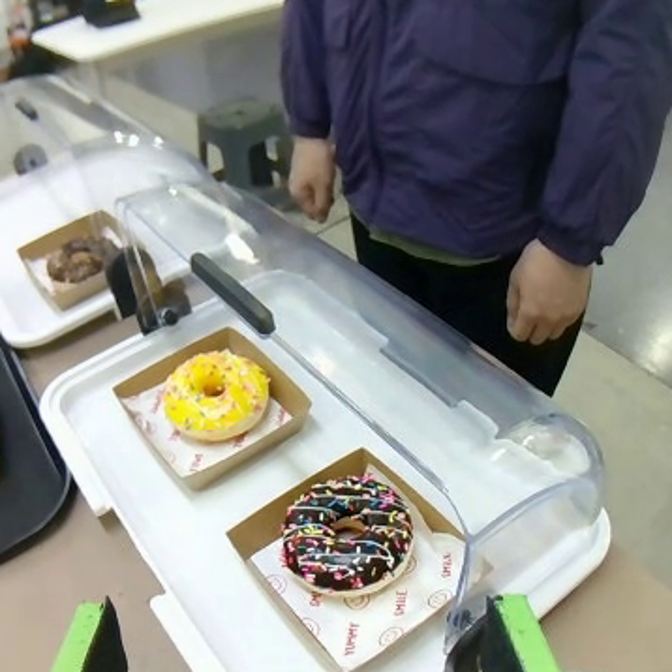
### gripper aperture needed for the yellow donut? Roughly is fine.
Side to side, the width of the yellow donut is about 9 centimeters.

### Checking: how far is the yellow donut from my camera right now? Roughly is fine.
Looking through the camera, the yellow donut is about 60 centimeters away.

